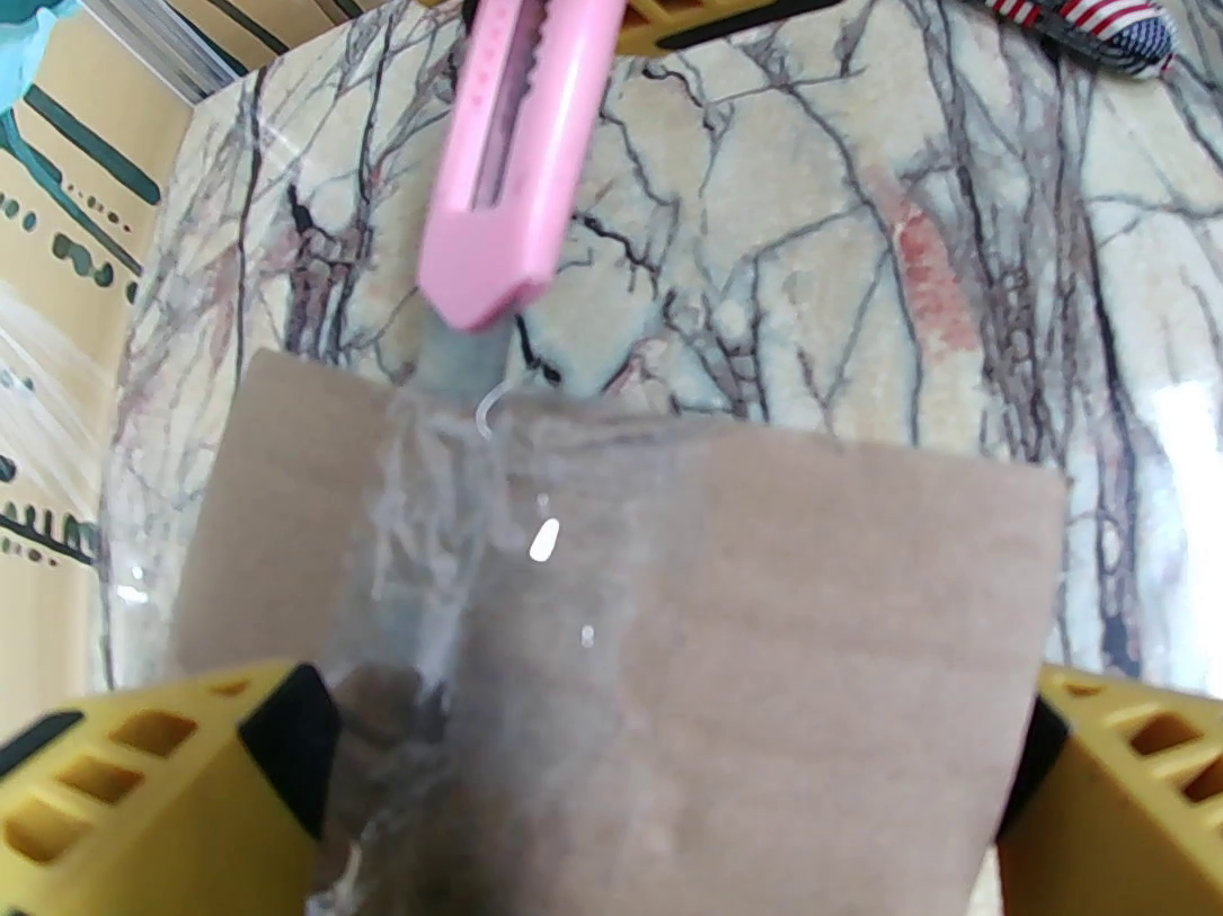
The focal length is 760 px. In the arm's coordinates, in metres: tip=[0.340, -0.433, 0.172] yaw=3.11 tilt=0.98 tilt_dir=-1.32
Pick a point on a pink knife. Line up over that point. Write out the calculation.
Pink knife: pixel (525, 129)
Where the gripper would land: (806, 680)
Offset right in the image ≈ -0.002 m
Offset up in the image ≈ 0.073 m
Image right, in the arm's axes = (cos(yaw), sin(yaw)) = (cos(3.11), sin(3.11)) = (-1.000, 0.032)
Image up, in the arm's axes = (-sin(yaw), cos(yaw)) = (-0.032, -1.000)
Move = offset right * image right + offset up * image up = -0.002 * (-1.000, 0.032) + 0.073 * (-0.032, -1.000) = (0.000, -0.073) m
New position = tip + move = (0.340, -0.433) + (0.000, -0.073) = (0.340, -0.506) m
Distance to move = sqrt(0.000^2 + (-0.073)^2) = 0.073 m
Lined up to begin with (within 0.02 m)? 0.073 >= 0.02, so no
